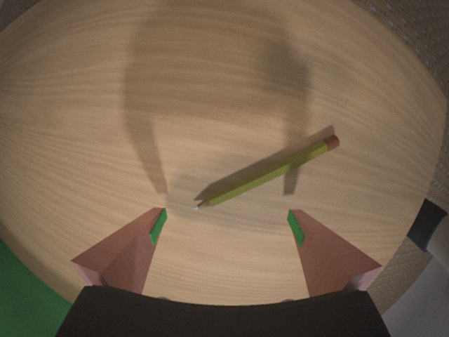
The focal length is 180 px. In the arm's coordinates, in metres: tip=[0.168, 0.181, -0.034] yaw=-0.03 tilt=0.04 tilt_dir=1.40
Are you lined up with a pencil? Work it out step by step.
Pencil: pixel (270, 173)
Going straight down, the gripper lands at: (227, 206)
Gap right in the image ≈ 0.027 m
Gap up in the image ≈ 0.029 m
Image right, in the arm's axes = (cos(yaw), sin(yaw)) = (cos(-0.03), sin(-0.03)) = (1.000, -0.030)
Image up, in the arm's axes = (-sin(yaw), cos(yaw)) = (0.030, 1.000)
Move = gap right * image right + gap up * image up = 0.027 * (1.000, -0.030) + 0.029 * (0.030, 1.000) = (0.028, 0.028) m
New position = tip + move = (0.168, 0.181) + (0.028, 0.028) = (0.196, 0.209) m
Length of the move = sqrt(0.028^2 + 0.028^2) = 0.040 m
Lined up (within 0.02 m)? 0.040 >= 0.02, so no
